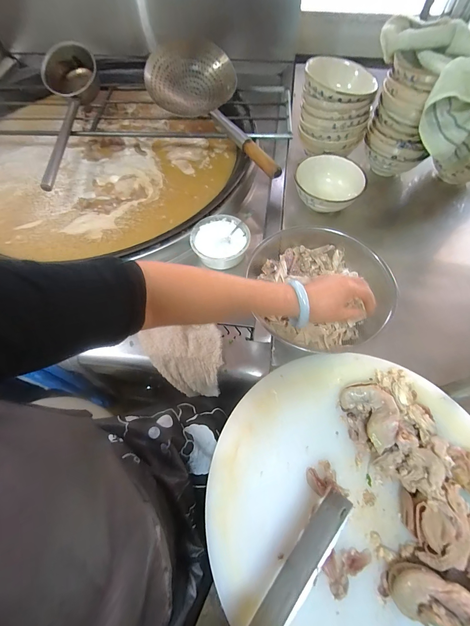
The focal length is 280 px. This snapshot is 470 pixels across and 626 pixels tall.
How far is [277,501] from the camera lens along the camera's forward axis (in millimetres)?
406

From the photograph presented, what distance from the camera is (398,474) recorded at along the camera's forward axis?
0.381 m

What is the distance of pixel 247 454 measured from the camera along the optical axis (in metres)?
0.442

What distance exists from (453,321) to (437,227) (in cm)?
22.2

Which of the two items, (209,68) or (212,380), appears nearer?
(212,380)

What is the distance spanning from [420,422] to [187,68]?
89.3cm

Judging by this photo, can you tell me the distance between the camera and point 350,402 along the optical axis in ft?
1.450

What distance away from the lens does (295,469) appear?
16.66 inches

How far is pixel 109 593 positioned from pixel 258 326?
48.4cm

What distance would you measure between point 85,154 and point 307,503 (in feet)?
3.162

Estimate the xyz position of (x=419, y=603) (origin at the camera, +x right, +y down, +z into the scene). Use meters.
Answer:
(0.210, 0.331, 0.318)

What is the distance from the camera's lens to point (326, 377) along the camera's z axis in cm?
47.7

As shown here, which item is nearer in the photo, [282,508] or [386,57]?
[282,508]

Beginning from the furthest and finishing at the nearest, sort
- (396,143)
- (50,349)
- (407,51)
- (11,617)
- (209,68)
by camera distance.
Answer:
(209,68) → (396,143) → (407,51) → (50,349) → (11,617)

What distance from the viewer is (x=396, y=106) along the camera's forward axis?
0.512 m

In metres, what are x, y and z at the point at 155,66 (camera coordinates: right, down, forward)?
(-0.189, -0.588, 0.664)

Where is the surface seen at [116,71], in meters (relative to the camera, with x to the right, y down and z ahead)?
(-0.337, -0.690, 0.796)

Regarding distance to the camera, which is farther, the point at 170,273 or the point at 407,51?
the point at 407,51

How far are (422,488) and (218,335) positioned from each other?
15.57 inches

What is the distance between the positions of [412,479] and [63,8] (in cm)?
114.4

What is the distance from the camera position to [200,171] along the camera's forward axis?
77.5 cm

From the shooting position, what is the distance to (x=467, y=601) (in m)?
0.304

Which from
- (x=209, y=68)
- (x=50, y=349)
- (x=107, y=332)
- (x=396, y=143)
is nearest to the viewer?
(x=50, y=349)
